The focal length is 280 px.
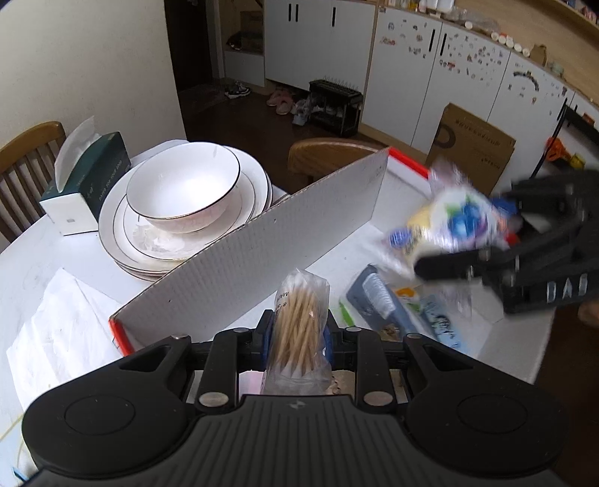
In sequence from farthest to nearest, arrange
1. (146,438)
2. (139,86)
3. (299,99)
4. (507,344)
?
1. (299,99)
2. (139,86)
3. (507,344)
4. (146,438)

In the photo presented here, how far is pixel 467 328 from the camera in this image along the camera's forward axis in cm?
25.4

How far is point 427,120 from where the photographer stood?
147.8 centimetres

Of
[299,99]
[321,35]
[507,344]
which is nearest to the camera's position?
[507,344]

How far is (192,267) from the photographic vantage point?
0.566ft

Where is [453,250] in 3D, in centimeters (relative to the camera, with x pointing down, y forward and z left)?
(0.0, 14.2, -9.0)

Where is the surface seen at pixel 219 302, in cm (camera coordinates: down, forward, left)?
(4.3, 21.8, 6.2)

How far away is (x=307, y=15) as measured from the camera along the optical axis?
149.9cm

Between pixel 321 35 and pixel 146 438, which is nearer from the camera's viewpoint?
pixel 146 438

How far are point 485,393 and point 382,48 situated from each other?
1896 millimetres

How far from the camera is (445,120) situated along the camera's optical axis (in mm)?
1277

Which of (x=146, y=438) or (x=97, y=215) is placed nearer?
(x=146, y=438)

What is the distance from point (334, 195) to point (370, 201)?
0.078 metres

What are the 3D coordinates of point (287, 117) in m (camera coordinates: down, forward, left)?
(-1.049, 2.057, 0.074)

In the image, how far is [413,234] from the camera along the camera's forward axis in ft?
0.521

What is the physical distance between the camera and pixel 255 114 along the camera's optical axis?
208.6cm

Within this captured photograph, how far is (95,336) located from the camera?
0.763 ft

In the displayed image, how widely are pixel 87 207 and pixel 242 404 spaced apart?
353 mm

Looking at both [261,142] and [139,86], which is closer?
[139,86]

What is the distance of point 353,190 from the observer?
26.1cm

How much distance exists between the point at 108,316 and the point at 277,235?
8.21 inches

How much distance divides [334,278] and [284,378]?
195 mm

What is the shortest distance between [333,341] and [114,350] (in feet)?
0.788
